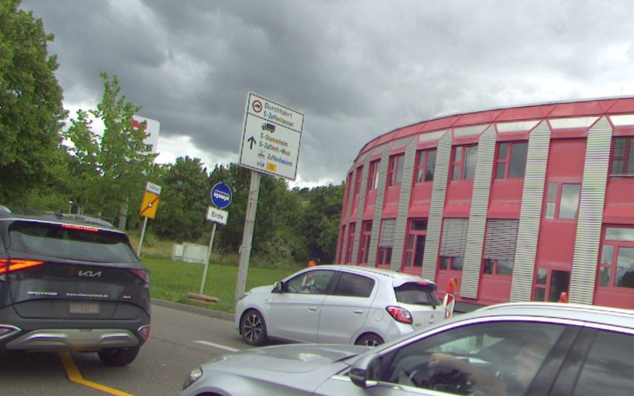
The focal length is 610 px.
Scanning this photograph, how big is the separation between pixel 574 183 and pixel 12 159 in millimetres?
22633

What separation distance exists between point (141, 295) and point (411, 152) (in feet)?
65.9

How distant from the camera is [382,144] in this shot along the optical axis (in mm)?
28961

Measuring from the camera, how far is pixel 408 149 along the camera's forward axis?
85.6ft

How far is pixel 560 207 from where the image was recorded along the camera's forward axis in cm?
1975

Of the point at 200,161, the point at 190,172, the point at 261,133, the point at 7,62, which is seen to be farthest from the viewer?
the point at 200,161

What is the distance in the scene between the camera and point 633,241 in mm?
17759

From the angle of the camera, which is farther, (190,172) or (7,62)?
(190,172)

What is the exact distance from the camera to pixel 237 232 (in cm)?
5771

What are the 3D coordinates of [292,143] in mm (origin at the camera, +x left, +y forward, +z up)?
(574, 16221, 1336)

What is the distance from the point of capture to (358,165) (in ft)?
103

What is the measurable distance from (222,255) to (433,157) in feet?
117

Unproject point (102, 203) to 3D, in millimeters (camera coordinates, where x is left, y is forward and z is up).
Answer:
(6391, 19782, -225)

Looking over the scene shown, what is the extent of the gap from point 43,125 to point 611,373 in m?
31.9

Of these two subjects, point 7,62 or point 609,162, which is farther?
point 7,62

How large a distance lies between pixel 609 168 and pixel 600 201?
3.53 feet

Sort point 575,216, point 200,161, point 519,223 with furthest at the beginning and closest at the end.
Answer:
point 200,161 > point 575,216 > point 519,223

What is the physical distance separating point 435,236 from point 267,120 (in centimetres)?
1020

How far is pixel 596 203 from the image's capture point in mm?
18716

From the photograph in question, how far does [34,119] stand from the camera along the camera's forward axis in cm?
2905

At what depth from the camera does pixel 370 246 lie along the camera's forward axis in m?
27.6

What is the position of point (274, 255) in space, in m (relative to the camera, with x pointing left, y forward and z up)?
(4.06, 62.01, -5.66)
